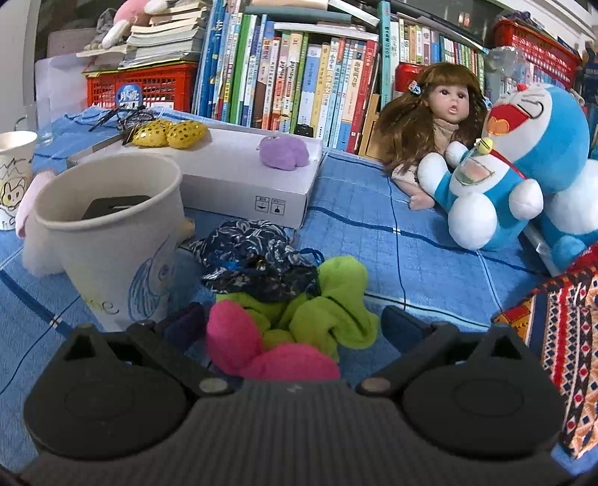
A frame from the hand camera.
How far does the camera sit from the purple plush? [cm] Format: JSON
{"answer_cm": 35.5}

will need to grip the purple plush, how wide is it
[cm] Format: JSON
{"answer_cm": 6.8}

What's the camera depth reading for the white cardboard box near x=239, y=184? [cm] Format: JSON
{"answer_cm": 23.0}

